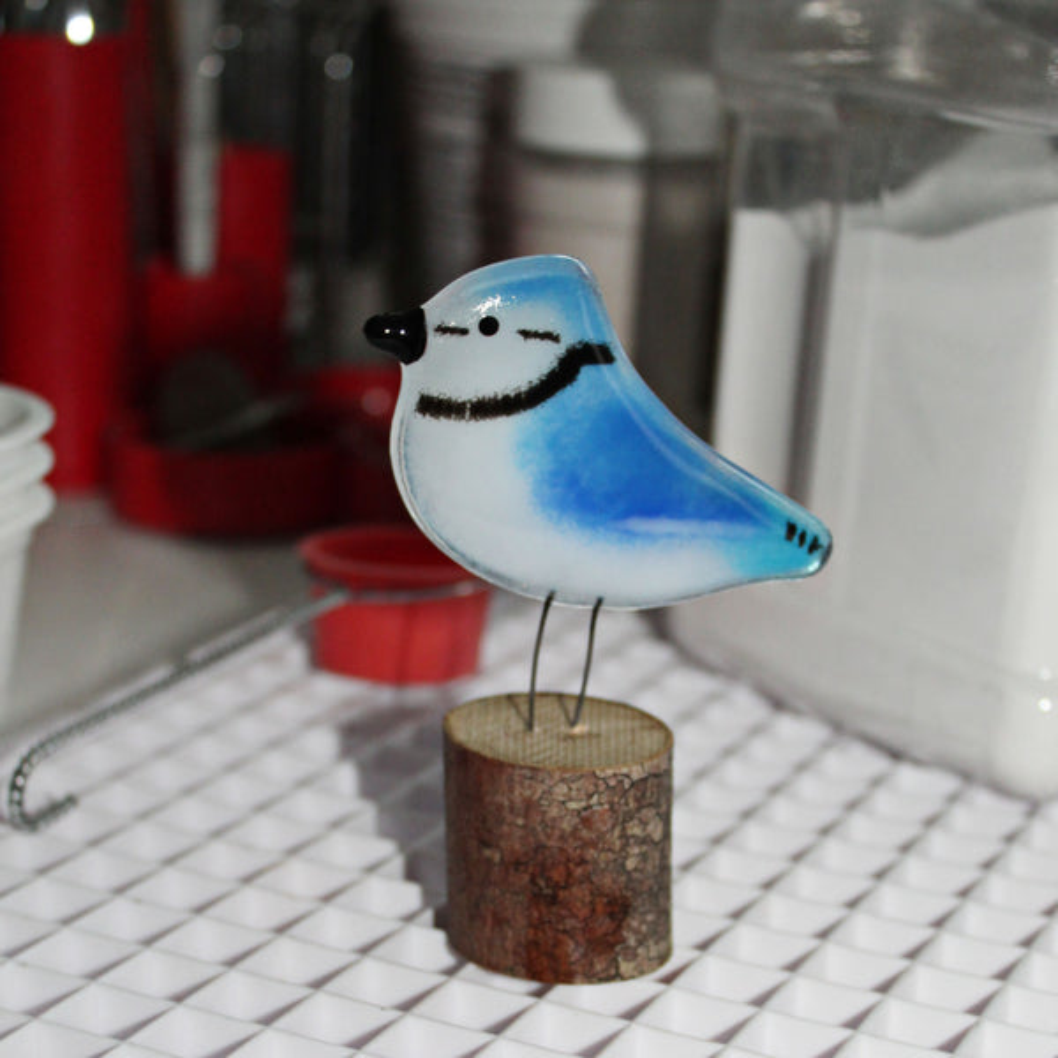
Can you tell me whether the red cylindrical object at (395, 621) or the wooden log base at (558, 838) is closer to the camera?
Pretty sure it's the wooden log base.
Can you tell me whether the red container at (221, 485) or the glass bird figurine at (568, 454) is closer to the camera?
Pretty sure it's the glass bird figurine.
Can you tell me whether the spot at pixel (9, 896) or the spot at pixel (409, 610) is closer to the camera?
Pretty sure it's the spot at pixel (9, 896).
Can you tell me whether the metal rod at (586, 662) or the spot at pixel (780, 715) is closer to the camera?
Pretty sure it's the metal rod at (586, 662).
